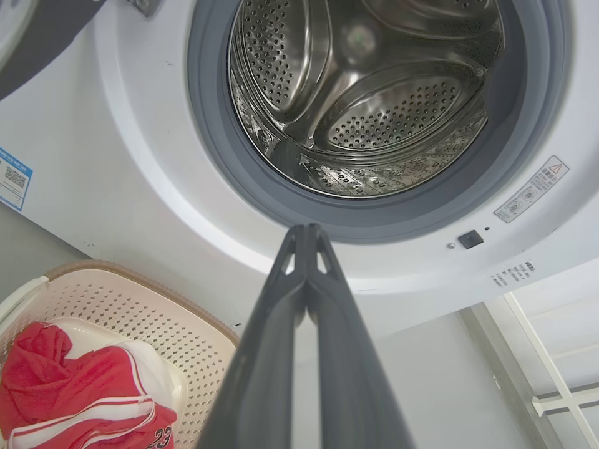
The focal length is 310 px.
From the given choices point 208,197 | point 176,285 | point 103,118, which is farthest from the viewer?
point 176,285

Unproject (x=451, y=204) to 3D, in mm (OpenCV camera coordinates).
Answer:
(171, -23, 341)

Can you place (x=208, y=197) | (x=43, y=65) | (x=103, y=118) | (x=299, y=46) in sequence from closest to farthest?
1. (x=43, y=65)
2. (x=103, y=118)
3. (x=208, y=197)
4. (x=299, y=46)

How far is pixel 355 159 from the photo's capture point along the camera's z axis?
2.454 feet

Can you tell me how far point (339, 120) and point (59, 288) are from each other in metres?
0.60

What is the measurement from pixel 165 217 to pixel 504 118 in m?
0.41

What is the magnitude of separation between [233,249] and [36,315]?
26.0cm

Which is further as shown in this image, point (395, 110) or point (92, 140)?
point (395, 110)

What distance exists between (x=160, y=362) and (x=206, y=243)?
8.97 inches

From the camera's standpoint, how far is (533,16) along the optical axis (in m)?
0.22

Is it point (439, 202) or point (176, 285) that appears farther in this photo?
point (176, 285)

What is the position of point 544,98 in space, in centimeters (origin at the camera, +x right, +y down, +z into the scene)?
(21.4, -11.0, 25.2)

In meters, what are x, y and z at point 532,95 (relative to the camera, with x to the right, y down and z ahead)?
(0.202, -0.112, 0.252)

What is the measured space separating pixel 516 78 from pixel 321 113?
0.48 m

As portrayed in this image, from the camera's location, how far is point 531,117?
0.26m

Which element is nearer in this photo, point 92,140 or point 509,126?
point 509,126

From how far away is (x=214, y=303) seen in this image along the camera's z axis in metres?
0.52

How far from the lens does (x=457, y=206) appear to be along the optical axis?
34.0cm

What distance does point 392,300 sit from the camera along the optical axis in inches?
17.06

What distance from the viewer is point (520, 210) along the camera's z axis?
32.9 centimetres

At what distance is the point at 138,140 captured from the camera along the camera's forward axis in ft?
1.17

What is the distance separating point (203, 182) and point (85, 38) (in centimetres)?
18.0

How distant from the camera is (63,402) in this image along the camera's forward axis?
1.142ft
